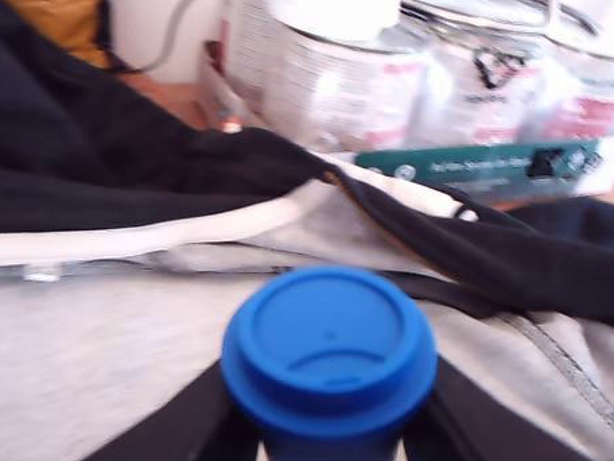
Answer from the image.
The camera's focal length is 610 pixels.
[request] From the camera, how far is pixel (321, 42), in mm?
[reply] Pixel (321, 42) sits about 343 millimetres away.
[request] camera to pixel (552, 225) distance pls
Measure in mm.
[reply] Pixel (552, 225) sits about 390 millimetres away.
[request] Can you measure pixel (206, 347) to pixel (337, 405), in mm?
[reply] I'd say 202 millimetres.
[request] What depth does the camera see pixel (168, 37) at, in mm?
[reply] Its depth is about 467 millimetres.
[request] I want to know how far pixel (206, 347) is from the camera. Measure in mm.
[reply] I'd estimate 276 millimetres.
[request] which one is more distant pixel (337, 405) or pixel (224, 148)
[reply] That would be pixel (224, 148).
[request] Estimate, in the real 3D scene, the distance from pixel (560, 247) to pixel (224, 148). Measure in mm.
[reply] Roughly 185 millimetres in a straight line.
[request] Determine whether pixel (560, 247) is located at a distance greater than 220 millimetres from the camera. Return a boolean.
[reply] true
